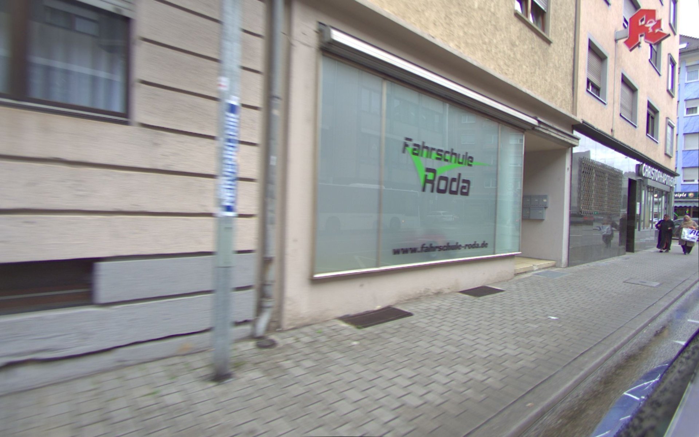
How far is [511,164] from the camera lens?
759cm

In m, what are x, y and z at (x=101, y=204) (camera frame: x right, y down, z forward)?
(-1.95, -0.07, 2.90)

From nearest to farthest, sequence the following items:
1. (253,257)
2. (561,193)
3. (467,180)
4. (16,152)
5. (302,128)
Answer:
1. (16,152)
2. (253,257)
3. (302,128)
4. (467,180)
5. (561,193)

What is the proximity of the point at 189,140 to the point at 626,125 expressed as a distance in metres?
15.1

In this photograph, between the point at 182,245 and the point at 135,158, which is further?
the point at 182,245

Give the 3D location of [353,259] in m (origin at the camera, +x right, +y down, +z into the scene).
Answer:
(0.12, 0.64, 5.35)

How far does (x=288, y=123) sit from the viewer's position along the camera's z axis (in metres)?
4.08

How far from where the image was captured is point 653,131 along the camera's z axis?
1640 centimetres

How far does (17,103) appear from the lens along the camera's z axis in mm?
2739

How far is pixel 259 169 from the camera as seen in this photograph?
3.91 m

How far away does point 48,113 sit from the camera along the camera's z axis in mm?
2662

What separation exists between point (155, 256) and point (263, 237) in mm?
1109

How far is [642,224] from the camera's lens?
14862 mm

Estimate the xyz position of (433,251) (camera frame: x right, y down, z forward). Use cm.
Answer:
(143, 58, 583)

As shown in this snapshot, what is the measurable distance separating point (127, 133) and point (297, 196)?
1.75 metres

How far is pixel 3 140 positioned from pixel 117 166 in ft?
2.29

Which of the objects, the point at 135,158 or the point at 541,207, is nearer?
the point at 135,158

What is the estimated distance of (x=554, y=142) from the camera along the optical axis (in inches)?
359

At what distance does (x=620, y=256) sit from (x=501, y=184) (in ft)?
26.8

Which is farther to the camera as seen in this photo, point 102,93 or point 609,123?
point 609,123

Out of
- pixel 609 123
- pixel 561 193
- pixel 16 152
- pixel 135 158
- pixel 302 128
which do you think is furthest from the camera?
pixel 609 123

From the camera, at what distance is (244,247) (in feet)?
12.2

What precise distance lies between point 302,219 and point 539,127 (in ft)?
20.2
